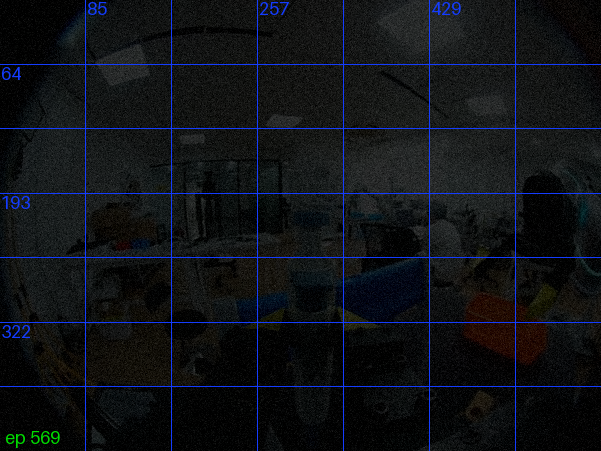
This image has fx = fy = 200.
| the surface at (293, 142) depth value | 16 feet |
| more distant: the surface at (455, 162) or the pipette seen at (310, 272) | The surface at (455, 162) |
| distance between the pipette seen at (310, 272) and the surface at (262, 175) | 19 feet |
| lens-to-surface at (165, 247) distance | 4 feet |
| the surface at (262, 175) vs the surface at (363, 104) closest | The surface at (363, 104) |
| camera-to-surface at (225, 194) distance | 17 feet |
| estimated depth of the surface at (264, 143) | 15 feet |
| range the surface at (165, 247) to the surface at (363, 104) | 10 feet |
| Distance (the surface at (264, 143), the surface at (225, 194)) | 6 feet |
